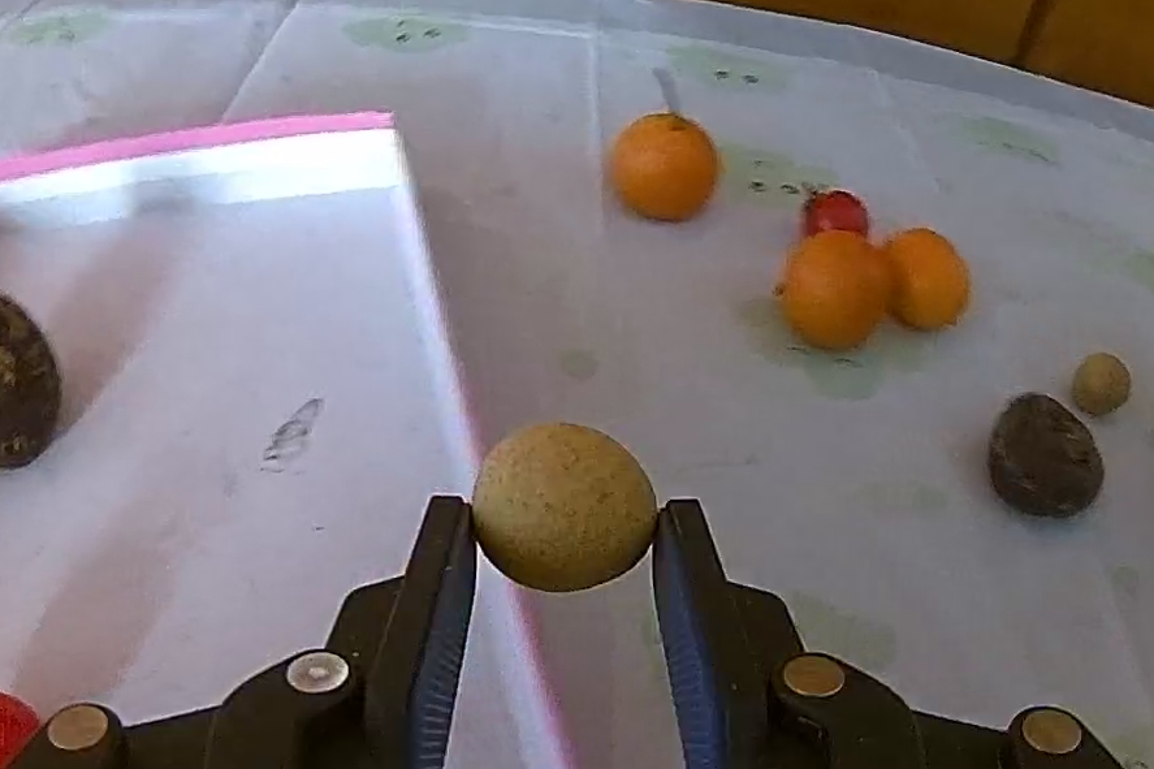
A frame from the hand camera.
Which way the tan round fruit near 563,504 moves to reach the pink-edged tray near 328,336, left or right in the image: left.
toward the tan round fruit near 563,504, the camera-relative depth direction for the pink-edged tray near 328,336: closer
Sliding the tan round fruit near 563,504 over to the pink-edged tray near 328,336 would move it in the image in this vertical direction: up.
